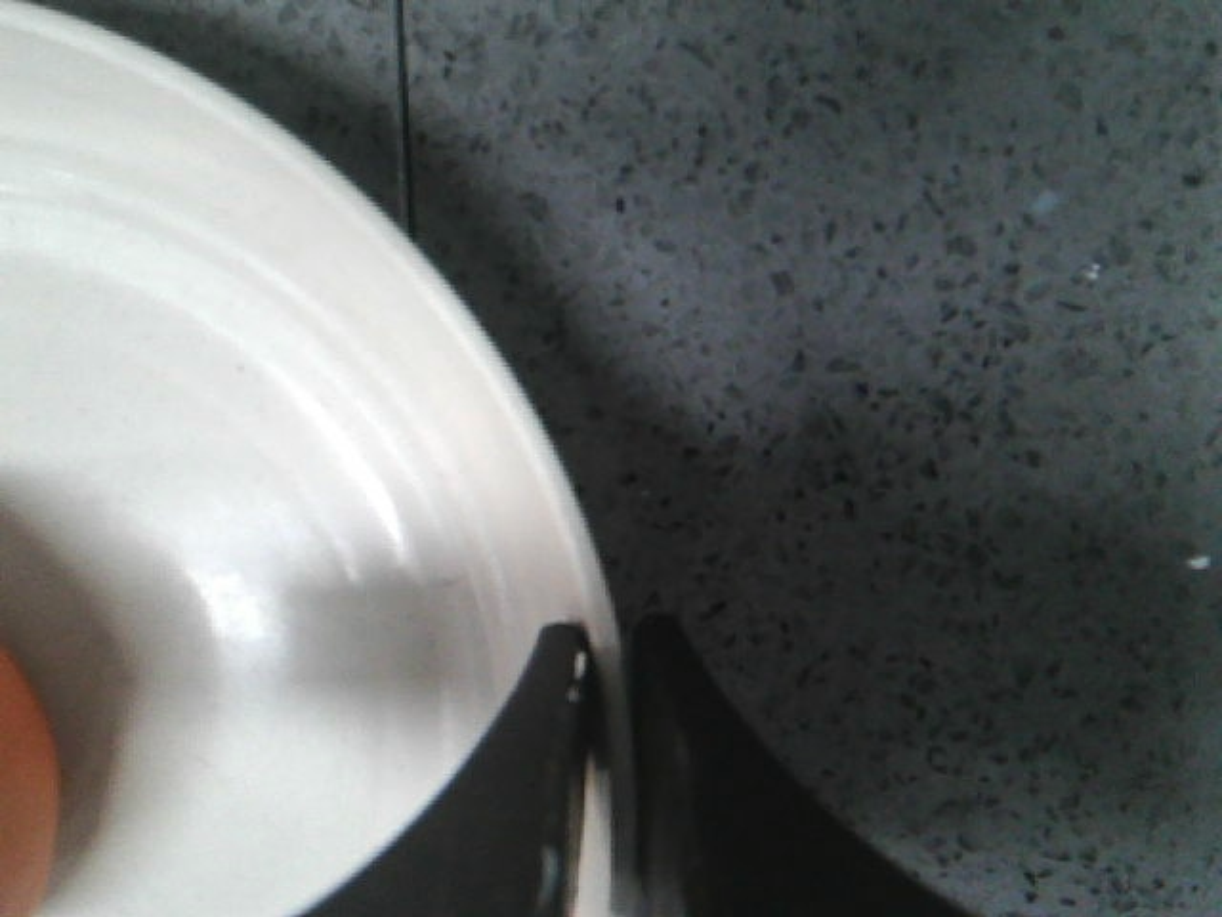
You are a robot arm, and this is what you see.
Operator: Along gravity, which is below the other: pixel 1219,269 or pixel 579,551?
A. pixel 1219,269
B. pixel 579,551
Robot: A.
